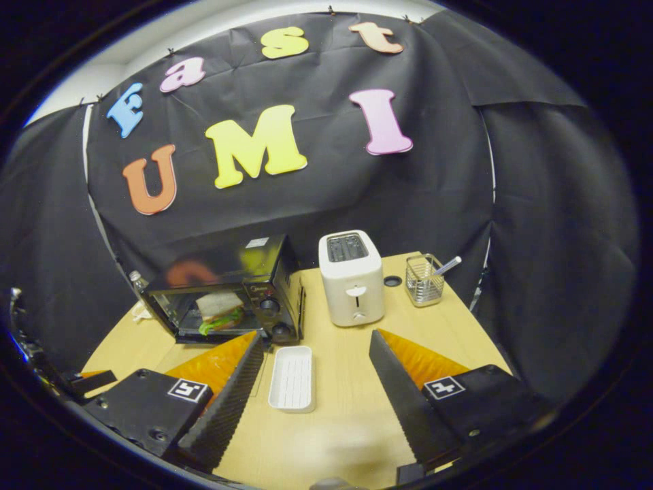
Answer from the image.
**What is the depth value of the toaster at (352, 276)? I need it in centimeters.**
37.8

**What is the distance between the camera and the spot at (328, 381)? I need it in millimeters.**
301

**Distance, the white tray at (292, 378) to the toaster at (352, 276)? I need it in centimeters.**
22.9

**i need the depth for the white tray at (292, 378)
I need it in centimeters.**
29.8

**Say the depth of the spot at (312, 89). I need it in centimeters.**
59.3

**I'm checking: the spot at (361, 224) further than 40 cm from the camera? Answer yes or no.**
yes

